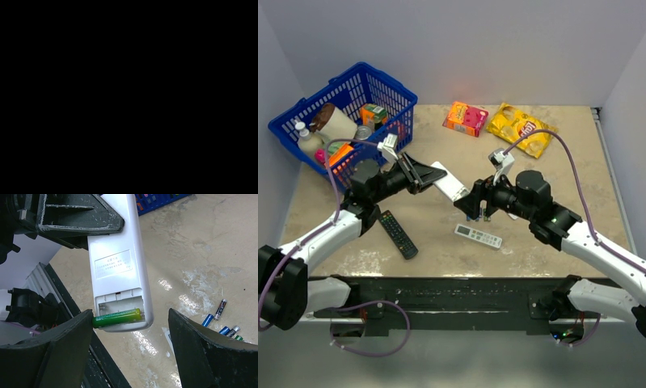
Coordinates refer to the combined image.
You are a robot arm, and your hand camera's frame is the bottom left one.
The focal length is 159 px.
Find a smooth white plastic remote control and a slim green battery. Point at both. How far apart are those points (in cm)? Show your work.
Smooth white plastic remote control: at (119, 267), depth ≈ 13.9 cm
Slim green battery: at (117, 317), depth ≈ 13.4 cm
Gap across the image ≈ 4.3 cm
Depth gap = 13.9 - 13.4 = 0.5 cm
Straight-line distance = sqrt(gap across the image^2 + depth gap^2) = sqrt(4.3^2 + 0.5^2) = 4.3 cm
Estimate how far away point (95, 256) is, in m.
0.150
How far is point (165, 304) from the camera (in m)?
0.364
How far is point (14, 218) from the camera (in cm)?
20.0
